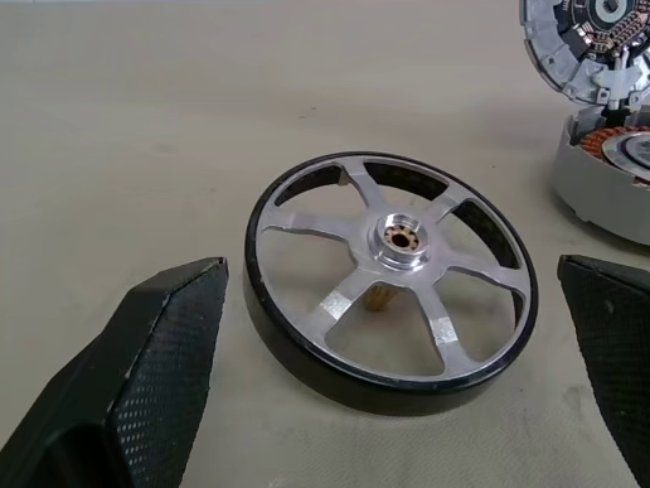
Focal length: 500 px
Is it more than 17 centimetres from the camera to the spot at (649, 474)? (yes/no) No
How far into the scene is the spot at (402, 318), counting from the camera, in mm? 157 millimetres
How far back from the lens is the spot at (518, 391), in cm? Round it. 13 centimetres
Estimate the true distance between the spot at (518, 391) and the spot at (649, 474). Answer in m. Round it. 0.06 metres
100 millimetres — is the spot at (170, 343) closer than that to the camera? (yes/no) Yes
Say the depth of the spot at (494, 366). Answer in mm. 124 millimetres
